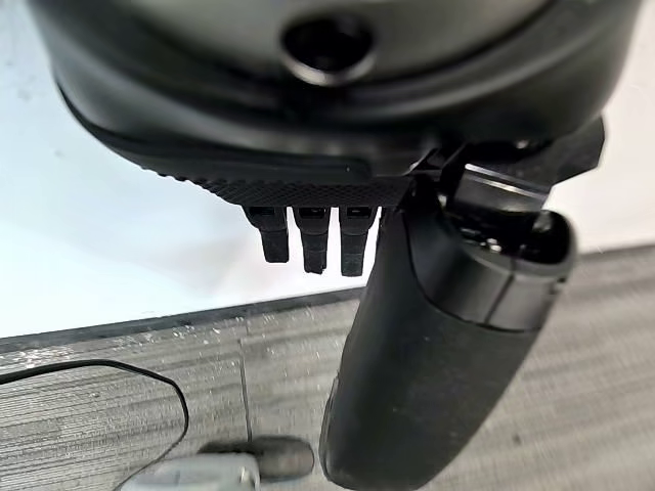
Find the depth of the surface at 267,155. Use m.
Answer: ~0.059 m
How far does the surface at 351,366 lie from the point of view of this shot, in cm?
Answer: ~8.7 cm
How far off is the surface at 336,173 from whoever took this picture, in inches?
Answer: ~2.4 in
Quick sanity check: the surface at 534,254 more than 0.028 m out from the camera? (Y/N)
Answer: Y
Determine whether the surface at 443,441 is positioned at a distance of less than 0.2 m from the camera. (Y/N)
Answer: Y
